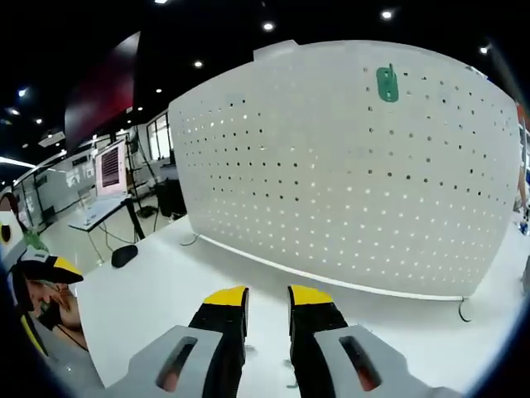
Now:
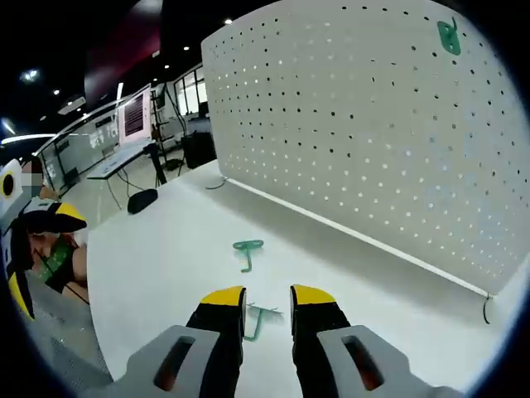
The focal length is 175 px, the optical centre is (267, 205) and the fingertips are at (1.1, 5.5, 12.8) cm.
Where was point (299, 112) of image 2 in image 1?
[264, 165]
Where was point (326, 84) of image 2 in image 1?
[287, 136]
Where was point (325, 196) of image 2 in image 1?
[295, 240]
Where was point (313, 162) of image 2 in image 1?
[281, 211]
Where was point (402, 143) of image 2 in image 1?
[360, 184]
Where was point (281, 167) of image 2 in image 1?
[252, 217]
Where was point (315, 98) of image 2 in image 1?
[278, 151]
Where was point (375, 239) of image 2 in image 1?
[346, 281]
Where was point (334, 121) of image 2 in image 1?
[297, 171]
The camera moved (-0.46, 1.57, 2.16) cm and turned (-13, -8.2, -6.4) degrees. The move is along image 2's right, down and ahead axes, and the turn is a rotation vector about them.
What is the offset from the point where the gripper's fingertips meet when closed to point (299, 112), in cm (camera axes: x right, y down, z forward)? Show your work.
Same point in image 1: (264, 165)
Lens distortion: too large to triangulate
Depth by eye ≈ 22.1 cm
Right of the camera ≈ 4.5 cm
Down from the camera ≈ -13.1 cm
Offset = (right, down, depth) - fingertips = (4.5, -13.1, 22.1) - (1.1, 5.5, 12.8) = (3.4, -18.6, 9.3) cm
Between the fingers? no
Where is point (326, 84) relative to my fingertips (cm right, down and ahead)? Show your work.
Same point in image 1: (287, 136)
Lens distortion: too large to triangulate
Depth by eye ≈ 17.1 cm
Right of the camera ≈ 7.3 cm
Down from the camera ≈ -15.0 cm
Offset = (right, down, depth) - fingertips = (7.3, -15.0, 17.1) - (1.1, 5.5, 12.8) = (6.2, -20.5, 4.3) cm
Between the fingers? no
